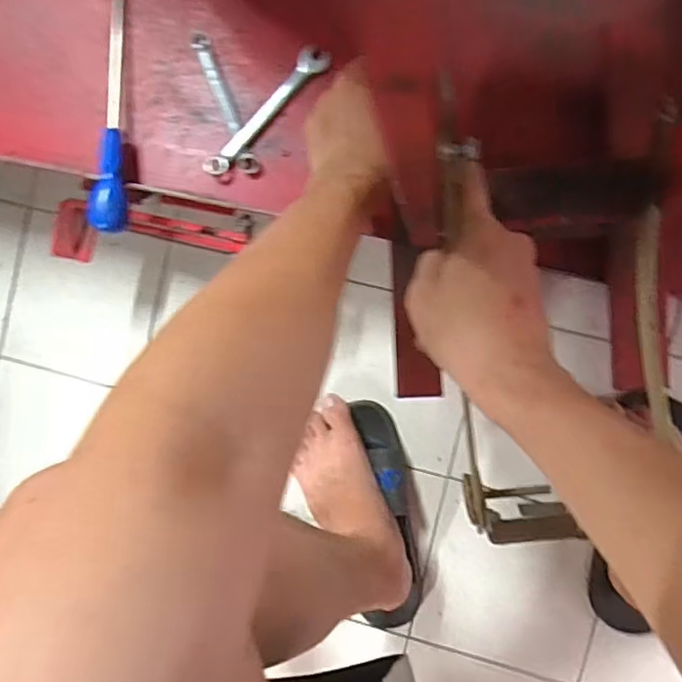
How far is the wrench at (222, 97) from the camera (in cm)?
54.9
